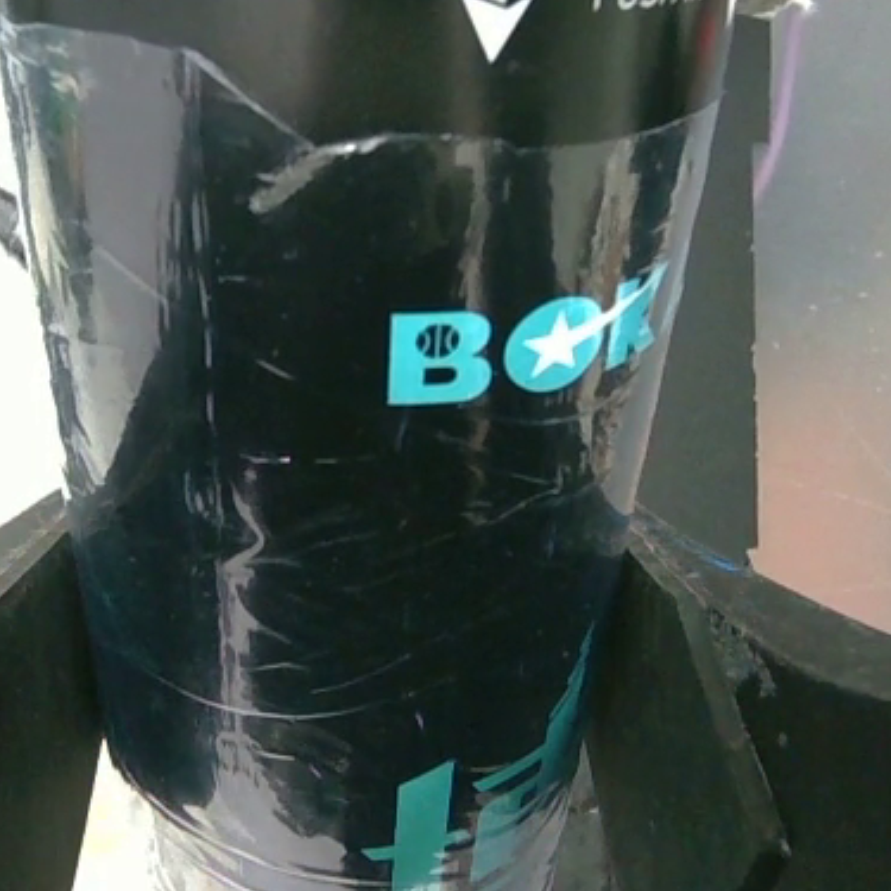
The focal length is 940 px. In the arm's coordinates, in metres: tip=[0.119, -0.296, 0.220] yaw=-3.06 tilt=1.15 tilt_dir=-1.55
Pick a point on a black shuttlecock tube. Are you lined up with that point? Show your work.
Black shuttlecock tube: pixel (364, 65)
Spot straight below the gripper: (345, 484)
Gap right in the image ≈ -0.012 m (measured parallel to the ground, though from here the point appears right of the landing spot)
Gap up in the image ≈ 0.011 m
Image right, in the arm's axes = (cos(yaw), sin(yaw)) = (cos(-3.06), sin(-3.06)) = (-0.997, -0.082)
Image up, in the arm's axes = (-sin(yaw), cos(yaw)) = (0.082, -0.997)
Move = gap right × image right + gap up × image up = -0.012 × (-0.997, -0.082) + 0.011 × (0.082, -0.997) = (0.013, -0.010) m
Goal = tip + move = (0.119, -0.296) + (0.013, -0.010) = (0.132, -0.306) m
Length of the move = √(0.013² + (-0.010)²) = 0.016 m
Lined up (within 0.02 m)? 0.016 < 0.02, so yes
